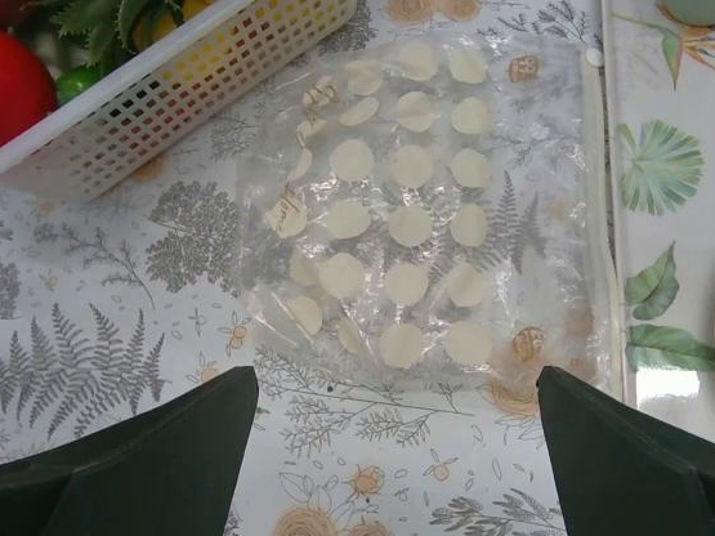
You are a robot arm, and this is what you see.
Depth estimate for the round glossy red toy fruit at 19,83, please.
Approximately 29 centimetres
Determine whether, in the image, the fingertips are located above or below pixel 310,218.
Below
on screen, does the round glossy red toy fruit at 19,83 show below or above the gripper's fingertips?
Above
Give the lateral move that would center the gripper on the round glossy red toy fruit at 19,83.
22 centimetres to the left
